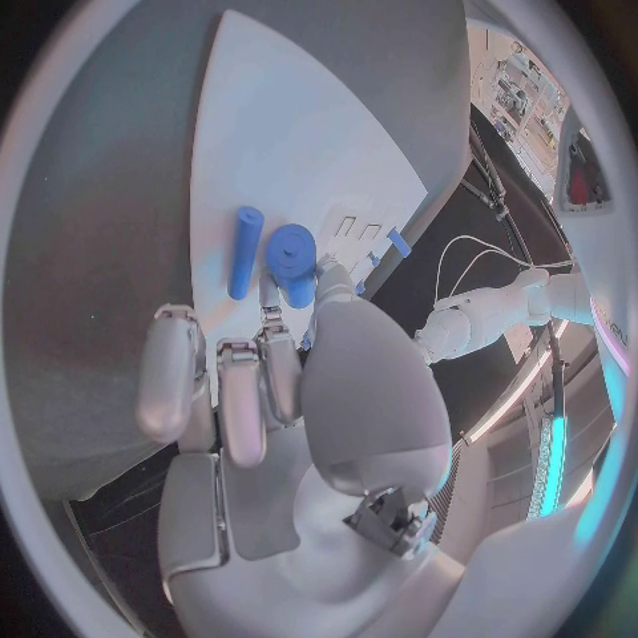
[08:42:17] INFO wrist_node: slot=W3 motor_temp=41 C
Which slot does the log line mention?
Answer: The log line gives the slot as W3.
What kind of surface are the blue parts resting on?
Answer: A smooth white board or tabletop
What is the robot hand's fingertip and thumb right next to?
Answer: A blue round-topped part
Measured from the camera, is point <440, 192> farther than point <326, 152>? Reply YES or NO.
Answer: YES
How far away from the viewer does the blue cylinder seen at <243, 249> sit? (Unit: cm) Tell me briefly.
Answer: Maybe 8.9 cm.
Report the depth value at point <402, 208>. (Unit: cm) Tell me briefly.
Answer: Roughly 23.6 cm.
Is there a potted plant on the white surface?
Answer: No, there is no potted plant on the white surface.
